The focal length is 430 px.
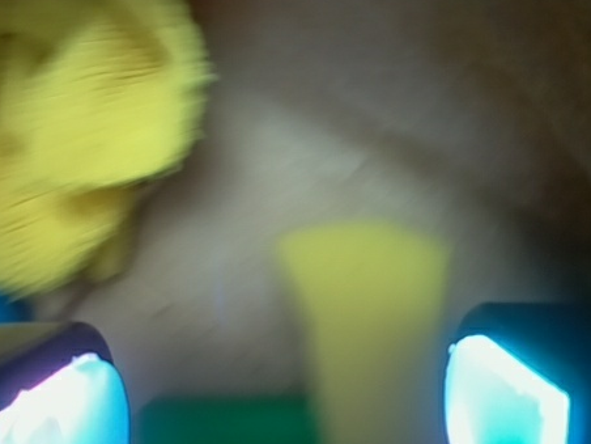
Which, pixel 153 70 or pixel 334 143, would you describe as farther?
pixel 334 143

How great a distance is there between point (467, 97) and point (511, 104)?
11mm

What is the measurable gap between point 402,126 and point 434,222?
0.100 feet

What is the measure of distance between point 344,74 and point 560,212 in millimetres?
73

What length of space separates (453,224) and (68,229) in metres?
0.11

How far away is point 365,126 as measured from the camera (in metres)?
0.13

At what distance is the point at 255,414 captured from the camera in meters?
0.12

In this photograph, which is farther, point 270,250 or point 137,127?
point 270,250

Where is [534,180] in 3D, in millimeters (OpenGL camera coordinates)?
(67, 12, -124)

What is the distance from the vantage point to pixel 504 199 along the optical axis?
0.13 meters

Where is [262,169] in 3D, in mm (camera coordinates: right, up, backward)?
(-10, 17, -137)

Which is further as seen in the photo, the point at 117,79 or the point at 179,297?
the point at 179,297

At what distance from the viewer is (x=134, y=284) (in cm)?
13.5

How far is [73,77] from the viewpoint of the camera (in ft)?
0.31

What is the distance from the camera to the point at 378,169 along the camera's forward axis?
0.439ft

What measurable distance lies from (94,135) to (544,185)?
4.72 inches

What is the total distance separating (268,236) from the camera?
13.6 cm

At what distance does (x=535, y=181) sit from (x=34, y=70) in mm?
145

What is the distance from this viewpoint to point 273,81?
13.2 centimetres

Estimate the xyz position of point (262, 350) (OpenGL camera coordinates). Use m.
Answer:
(-0.010, -0.040, -0.135)

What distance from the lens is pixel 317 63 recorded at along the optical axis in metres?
0.13
